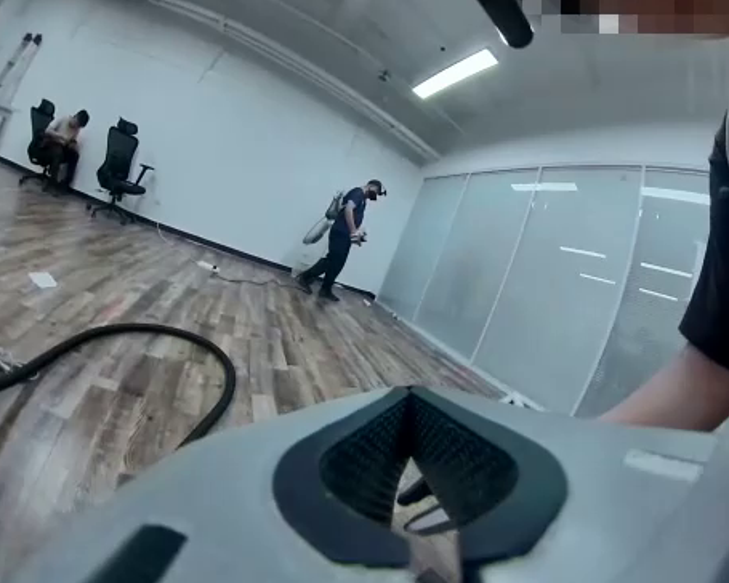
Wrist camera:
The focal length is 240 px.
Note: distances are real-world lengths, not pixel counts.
Question: Give me the direct distance from the point at (342, 92) to the point at (511, 82). A rough figure will do. Tell me briefly.
Answer: Around 8 feet, point to point.

Question: Of the point at (327, 111) and the point at (511, 82), which sits deeper in the scene? Tell me briefly.
Answer: Probably the point at (327, 111).

Question: I want to know how far the point at (556, 341) is from the point at (433, 305). A rough figure will do. Tell me briefly.
Answer: The distance is about 5 feet.

Question: I'm trying to figure out if the point at (433, 201) or the point at (342, 92) is closer to the camera. Which? Tell me briefly.
Answer: Should be the point at (342, 92).

Question: Find the distance between the point at (345, 186) and the point at (327, 111). A rough figure will do. Tell me briefly.
Answer: About 4 feet.

Question: How far into the scene is the point at (345, 186), counting from the camera? A rough figure will do. Tell me briefly.
Answer: 12 feet from the camera.

